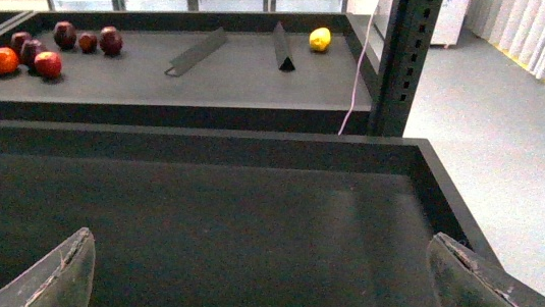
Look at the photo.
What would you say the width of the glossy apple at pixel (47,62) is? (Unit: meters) 0.071
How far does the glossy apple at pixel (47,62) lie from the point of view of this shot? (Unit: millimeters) 1170
